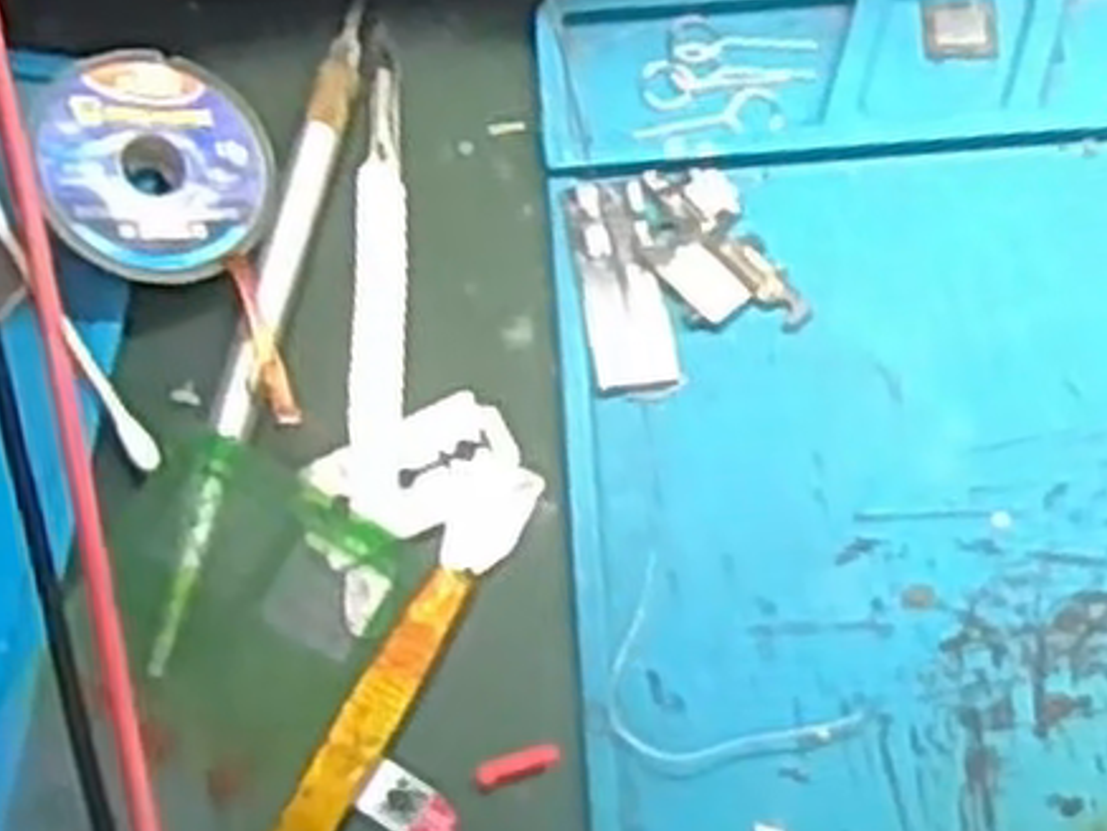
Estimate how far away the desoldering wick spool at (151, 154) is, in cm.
34.8
